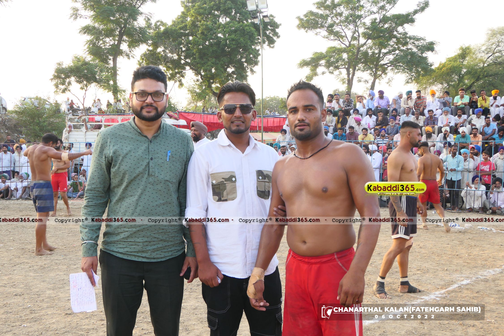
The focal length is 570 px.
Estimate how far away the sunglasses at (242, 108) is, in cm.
267.0
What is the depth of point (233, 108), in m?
2.65
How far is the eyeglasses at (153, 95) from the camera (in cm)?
258.0
